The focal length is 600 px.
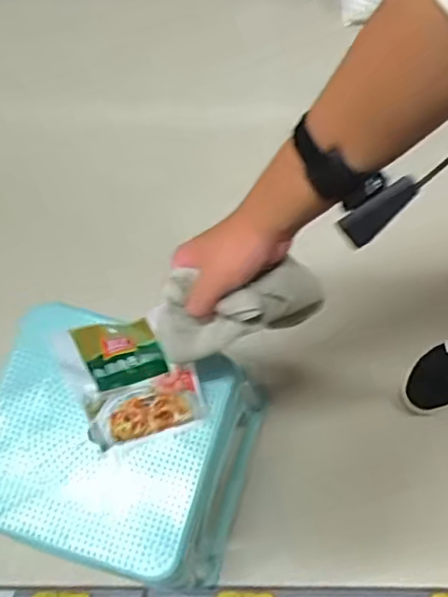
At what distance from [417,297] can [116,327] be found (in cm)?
80.1

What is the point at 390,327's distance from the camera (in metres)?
1.23

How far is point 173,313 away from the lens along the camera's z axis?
56.2 cm

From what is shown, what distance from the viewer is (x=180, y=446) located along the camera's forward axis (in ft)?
2.31

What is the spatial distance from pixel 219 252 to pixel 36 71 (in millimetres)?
1386

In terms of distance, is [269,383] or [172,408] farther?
[269,383]

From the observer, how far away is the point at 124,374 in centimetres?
65.4

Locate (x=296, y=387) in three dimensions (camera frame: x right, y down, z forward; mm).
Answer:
(144, 178, 1193)

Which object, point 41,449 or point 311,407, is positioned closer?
point 41,449

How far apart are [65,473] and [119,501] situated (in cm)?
6.9

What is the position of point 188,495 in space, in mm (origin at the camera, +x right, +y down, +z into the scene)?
(-42, 230, 701)

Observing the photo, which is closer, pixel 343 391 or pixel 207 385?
pixel 207 385

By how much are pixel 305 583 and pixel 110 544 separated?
533 mm

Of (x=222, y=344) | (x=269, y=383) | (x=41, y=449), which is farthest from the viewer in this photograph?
(x=269, y=383)

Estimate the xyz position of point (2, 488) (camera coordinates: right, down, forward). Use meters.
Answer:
(-0.246, 0.212, 0.671)

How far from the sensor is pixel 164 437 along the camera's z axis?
69.9cm

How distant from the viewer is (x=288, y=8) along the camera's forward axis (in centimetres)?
173.8

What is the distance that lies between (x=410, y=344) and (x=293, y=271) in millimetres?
706

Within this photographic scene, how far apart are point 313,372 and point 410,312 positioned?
0.24 metres

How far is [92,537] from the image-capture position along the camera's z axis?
67.3cm

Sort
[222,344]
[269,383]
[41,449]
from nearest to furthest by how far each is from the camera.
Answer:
1. [222,344]
2. [41,449]
3. [269,383]

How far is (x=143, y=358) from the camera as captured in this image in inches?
25.68

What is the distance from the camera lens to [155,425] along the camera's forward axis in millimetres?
692
